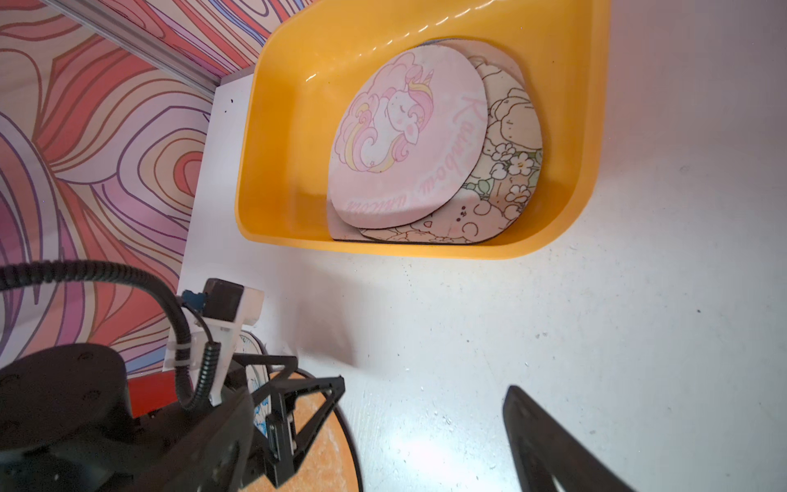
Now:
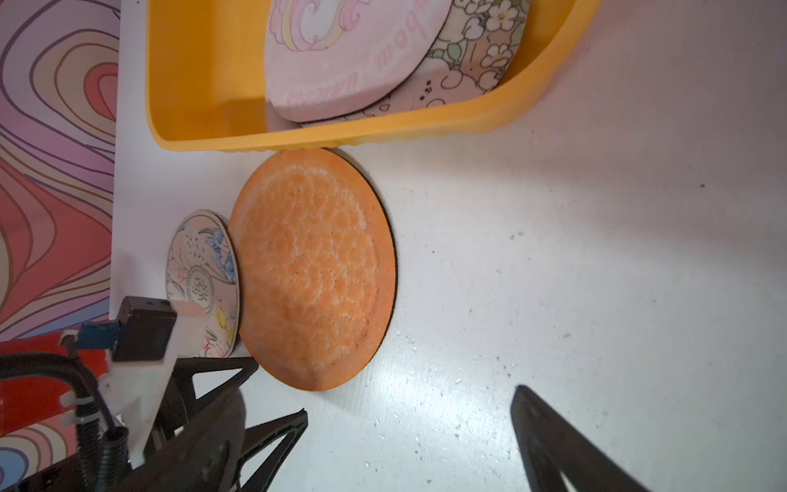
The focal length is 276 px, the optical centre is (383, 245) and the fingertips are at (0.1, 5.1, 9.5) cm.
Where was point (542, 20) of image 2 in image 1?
[553, 167]
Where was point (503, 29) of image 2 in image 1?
[522, 174]
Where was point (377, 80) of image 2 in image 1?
[422, 202]
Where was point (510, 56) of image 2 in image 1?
[528, 195]
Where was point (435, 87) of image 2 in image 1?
[468, 212]
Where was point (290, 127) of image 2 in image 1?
[350, 233]
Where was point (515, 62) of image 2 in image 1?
[533, 200]
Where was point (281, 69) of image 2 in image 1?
[343, 182]
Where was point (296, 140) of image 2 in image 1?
[359, 251]
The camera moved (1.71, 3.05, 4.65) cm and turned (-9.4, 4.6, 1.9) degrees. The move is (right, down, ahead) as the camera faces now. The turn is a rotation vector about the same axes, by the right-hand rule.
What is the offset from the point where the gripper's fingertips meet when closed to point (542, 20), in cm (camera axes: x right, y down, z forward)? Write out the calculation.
Same point in image 1: (553, 167)
Lens distortion: small, but non-square pixels can throw off triangulation
Estimated depth ≈ 16.7 cm
Right of the camera ≈ 9.7 cm
Down from the camera ≈ -12.7 cm
From the fingertips = (right, down, depth) - fingertips = (9.7, -12.7, 16.7) - (0.1, 5.1, 9.5) = (9.6, -17.8, 7.2) cm
Between the fingers? no
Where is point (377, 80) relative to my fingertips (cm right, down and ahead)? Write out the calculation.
Same point in image 1: (422, 202)
Lens distortion: small, but non-square pixels can throw off triangulation
Estimated depth ≈ 19.1 cm
Right of the camera ≈ -0.4 cm
Down from the camera ≈ -10.7 cm
From the fingertips = (right, down, depth) - fingertips = (-0.4, -10.7, 19.1) - (0.1, 5.1, 9.5) = (-0.5, -15.8, 9.6) cm
Between the fingers? no
